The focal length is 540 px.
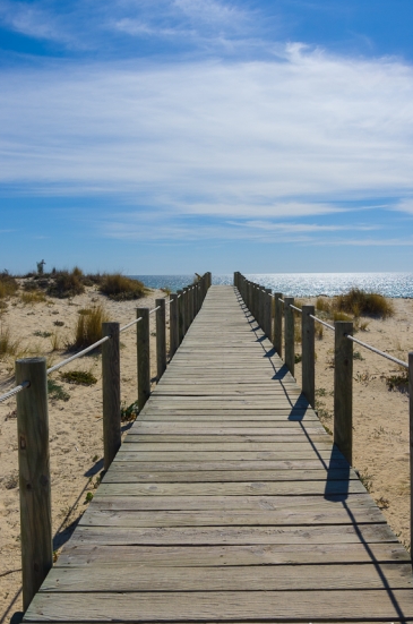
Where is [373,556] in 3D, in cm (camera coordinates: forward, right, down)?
(291, 90, 131)

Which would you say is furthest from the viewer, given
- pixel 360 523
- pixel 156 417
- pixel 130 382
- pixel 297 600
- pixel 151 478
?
pixel 130 382

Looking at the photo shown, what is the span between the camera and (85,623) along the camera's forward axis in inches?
95.6

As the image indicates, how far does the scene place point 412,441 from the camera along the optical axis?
2802 millimetres

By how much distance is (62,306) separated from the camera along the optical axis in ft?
63.5

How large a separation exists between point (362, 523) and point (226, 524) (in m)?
0.83

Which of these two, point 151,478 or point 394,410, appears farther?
point 394,410

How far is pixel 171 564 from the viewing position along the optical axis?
2.86 metres

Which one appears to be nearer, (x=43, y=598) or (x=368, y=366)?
(x=43, y=598)

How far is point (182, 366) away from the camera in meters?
8.32

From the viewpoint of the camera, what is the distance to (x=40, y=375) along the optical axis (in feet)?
9.21

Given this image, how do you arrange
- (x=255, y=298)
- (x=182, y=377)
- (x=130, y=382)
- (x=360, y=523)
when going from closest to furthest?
(x=360, y=523)
(x=182, y=377)
(x=130, y=382)
(x=255, y=298)

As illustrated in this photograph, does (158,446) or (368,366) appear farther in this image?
(368,366)

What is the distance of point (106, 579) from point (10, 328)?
12464mm

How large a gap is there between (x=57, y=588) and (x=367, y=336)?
1275 centimetres

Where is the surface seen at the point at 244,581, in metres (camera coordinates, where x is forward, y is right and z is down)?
(2.70, 0.19, 1.34)

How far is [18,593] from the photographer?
3.86 meters

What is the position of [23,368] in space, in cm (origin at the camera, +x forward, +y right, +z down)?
(277, -94, 29)

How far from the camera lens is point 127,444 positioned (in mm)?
4841

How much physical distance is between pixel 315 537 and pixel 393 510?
7.21ft

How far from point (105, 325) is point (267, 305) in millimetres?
6617

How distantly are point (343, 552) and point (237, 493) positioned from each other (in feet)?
3.19

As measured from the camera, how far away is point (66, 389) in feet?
30.3
